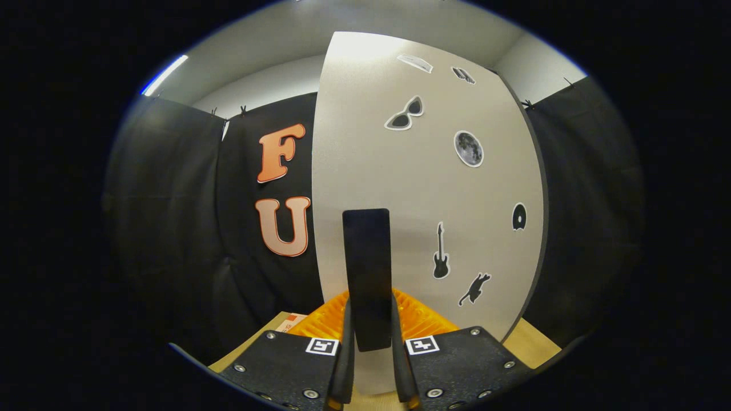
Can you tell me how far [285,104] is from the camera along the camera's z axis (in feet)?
2.272

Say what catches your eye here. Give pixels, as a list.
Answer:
- orange label (289, 323)
- moon (469, 149)
- flat black upright handle (366, 257)
- cat (474, 289)
- guitar (438, 257)
- white shoe cabinet door (365, 160)

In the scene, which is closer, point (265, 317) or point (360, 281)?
point (360, 281)

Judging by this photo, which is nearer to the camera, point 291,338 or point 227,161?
point 291,338

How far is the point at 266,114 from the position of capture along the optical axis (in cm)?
70.2

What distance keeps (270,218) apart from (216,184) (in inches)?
17.10

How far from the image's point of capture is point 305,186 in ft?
2.274

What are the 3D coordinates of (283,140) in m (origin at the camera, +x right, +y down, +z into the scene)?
(-0.372, -0.358, 0.694)

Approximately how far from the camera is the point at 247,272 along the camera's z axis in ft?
2.431

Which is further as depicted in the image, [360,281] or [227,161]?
[227,161]

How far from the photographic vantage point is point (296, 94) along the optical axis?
2.423ft

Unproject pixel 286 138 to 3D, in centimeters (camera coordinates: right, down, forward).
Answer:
(-35.8, -36.8, 69.2)

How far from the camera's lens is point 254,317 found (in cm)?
72.1

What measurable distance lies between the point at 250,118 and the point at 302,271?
0.914 meters

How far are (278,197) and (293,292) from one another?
49.4cm

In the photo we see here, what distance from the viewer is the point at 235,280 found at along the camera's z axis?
72.2 cm

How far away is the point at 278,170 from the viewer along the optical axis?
701 mm

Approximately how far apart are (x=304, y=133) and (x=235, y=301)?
99.8cm
